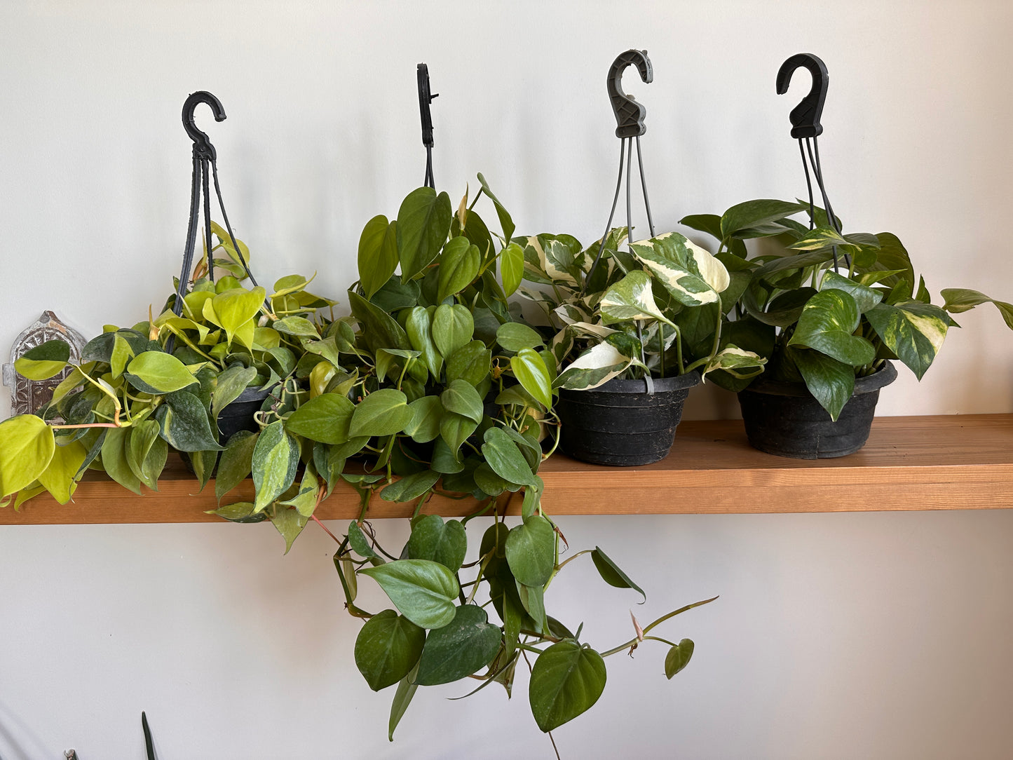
### Before I do anything, I need to know how wide the bunch of foliage at pixel x=453, y=443 is. Report lengths in cm. Roughly is fine. Leave out the unit.
25

### If you measured the variegated pothos plant at pixel x=633, y=307 with a tape, what would you get along its longest side (cm)? Roughly is fine. Leave out the unit.
26

### Which is physically bigger? the bunch of foliage at pixel x=453, y=443 or the white and green variegated leaf at pixel x=683, y=268
bunch of foliage

### What's the real length of the pot rim at pixel x=803, y=392, longest dimension (cm)? Roughly is fine. Leave out the unit.
17

